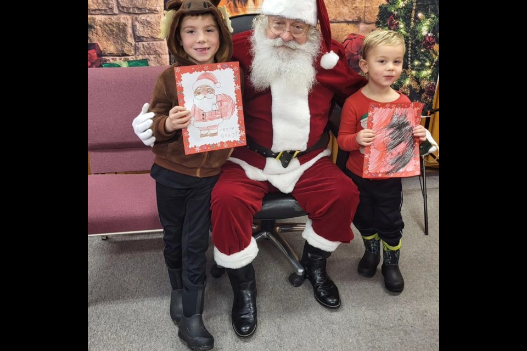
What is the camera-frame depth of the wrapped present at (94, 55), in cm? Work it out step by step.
Edge pixels: (94, 42), (95, 67)
Physical size across the view ~ 16.1 cm
Size in pixels = sqrt((95 - 94)**2 + (67 - 42)**2) = 25 px
Focal length ~ 360 px
Depth = focal length * physical size / size in pixels = 360 * 16.1 / 25 = 231.8 cm
